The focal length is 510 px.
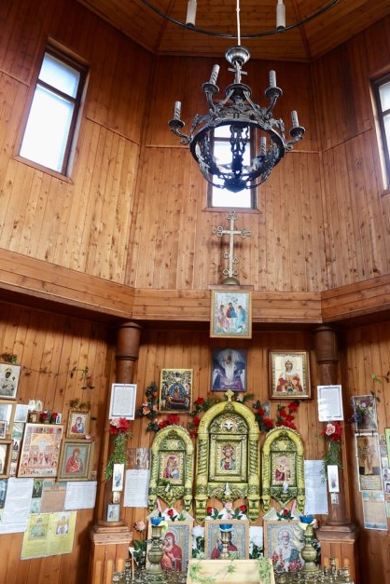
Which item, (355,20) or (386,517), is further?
(355,20)

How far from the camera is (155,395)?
6.89 meters

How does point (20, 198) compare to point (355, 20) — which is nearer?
point (20, 198)

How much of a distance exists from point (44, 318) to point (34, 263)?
862mm

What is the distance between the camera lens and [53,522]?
627cm

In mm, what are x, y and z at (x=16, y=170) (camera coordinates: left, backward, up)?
(2092, -6141, 1444)

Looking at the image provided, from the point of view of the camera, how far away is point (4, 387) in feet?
20.0

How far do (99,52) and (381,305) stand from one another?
17.6 ft

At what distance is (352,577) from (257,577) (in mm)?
2912

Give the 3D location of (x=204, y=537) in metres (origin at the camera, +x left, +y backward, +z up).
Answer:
(-0.14, -6.47, -2.92)

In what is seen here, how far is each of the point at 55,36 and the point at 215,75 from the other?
434 centimetres

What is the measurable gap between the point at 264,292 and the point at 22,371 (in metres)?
3.06

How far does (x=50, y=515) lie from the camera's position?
626cm

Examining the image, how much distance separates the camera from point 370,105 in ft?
22.7

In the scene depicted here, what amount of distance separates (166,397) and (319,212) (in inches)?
130

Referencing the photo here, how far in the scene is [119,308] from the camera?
659 cm

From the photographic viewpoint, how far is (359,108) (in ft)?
23.1

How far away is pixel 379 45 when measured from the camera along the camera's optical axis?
7023 millimetres

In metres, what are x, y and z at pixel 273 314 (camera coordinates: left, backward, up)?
(-1.03, -6.62, -0.28)

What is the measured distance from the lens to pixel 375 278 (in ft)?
20.2
